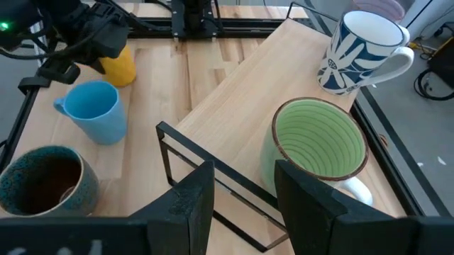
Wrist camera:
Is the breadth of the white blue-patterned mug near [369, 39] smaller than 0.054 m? nope
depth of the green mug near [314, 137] 0.254 m
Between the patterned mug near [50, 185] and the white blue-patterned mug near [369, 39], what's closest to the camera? the white blue-patterned mug
